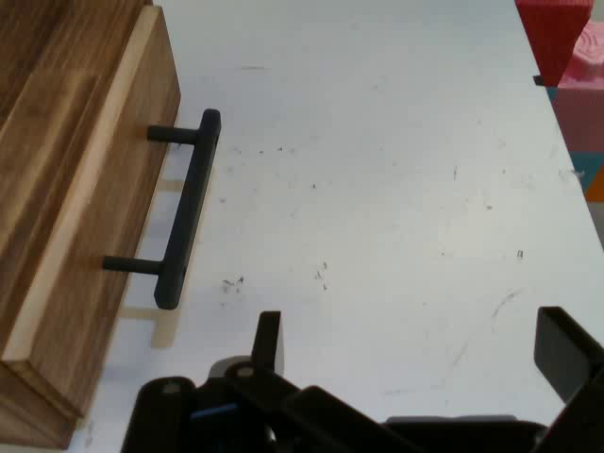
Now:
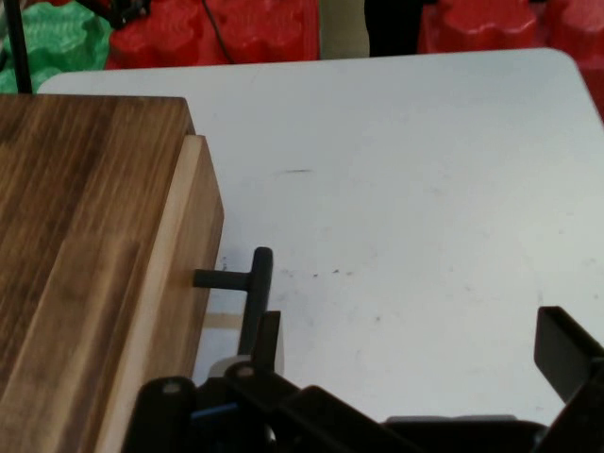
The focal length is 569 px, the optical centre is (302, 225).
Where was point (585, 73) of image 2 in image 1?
[527, 13]
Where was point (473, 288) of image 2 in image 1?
[399, 164]
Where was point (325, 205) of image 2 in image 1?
[274, 96]
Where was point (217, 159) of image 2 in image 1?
[178, 56]
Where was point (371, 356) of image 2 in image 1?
[305, 213]
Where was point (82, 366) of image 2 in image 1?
[44, 162]
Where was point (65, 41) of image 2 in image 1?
out of view
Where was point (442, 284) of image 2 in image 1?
[372, 161]
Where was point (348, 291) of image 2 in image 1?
[290, 164]
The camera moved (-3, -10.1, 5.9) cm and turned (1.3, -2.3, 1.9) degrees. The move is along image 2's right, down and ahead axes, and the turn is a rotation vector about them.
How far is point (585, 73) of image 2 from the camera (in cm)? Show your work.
Match in image 1: (527, 13)
Lens distortion: small
Corrected for the turn = (527, 13) rotated by (-1.3, 2.3, -1.9) degrees = (545, 16)
Disparity in y = 16 - 73 = -57 px
Pixels from centre = 16 - 225 = -209 px
Depth = (focal length × move down - pixels from centre × move ahead) / disparity = (569 × (-10.1) - (-209) × 5.9) / (-57) = (-5746.9 - (-1233.1)) / (-57) = -4513.8 / (-57) = 79.2 cm
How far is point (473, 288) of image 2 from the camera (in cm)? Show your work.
Match in image 1: (399, 164)
Lens distortion: small
Corrected for the turn = (399, 164) rotated by (-1.3, 2.3, -1.9) degrees = (421, 173)
Disparity in y = 173 - 288 = -115 px
Pixels from centre = 173 - 225 = -52 px
Depth = (focal length × move down - pixels from centre × move ahead) / disparity = (569 × (-10.1) - (-52) × 5.9) / (-115) = (-5746.9 - (-306.8)) / (-115) = -5440.1 / (-115) = 47.3 cm
